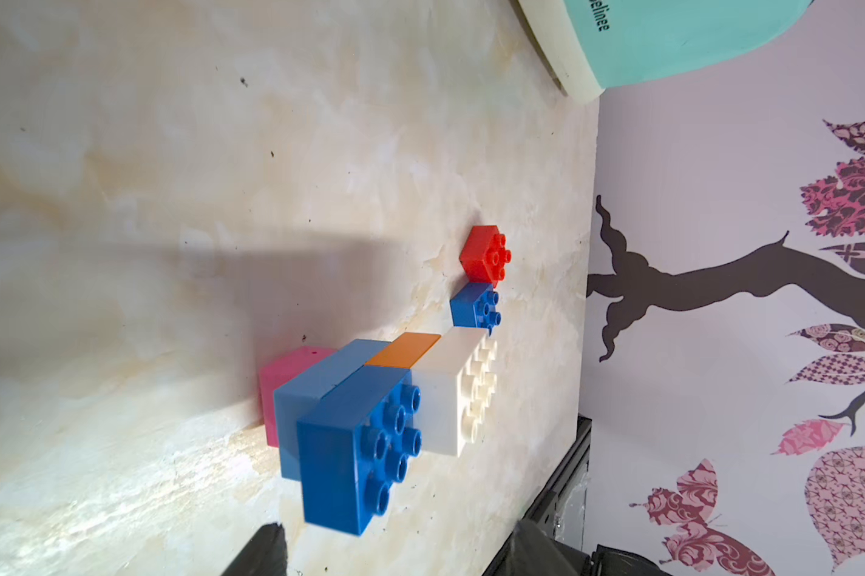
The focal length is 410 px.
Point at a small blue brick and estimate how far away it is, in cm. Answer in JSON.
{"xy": [474, 306], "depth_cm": 28.0}
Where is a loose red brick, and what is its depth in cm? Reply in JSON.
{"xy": [484, 256], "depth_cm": 28.3}
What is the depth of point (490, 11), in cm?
29.4
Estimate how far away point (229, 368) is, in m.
0.157
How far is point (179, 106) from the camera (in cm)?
13.3
